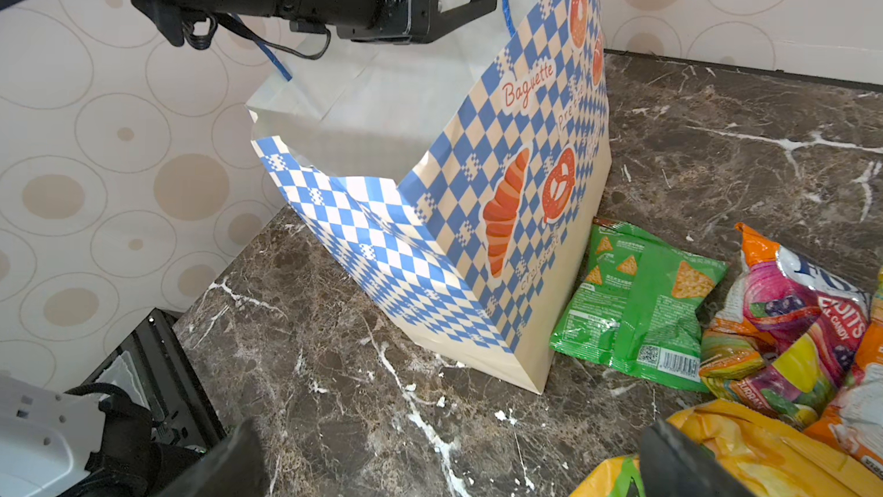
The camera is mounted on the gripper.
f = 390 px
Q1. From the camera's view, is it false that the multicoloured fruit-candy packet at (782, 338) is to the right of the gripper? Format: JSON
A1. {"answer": "no"}

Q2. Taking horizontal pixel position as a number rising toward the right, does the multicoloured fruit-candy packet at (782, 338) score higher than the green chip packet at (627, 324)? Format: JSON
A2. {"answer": "yes"}

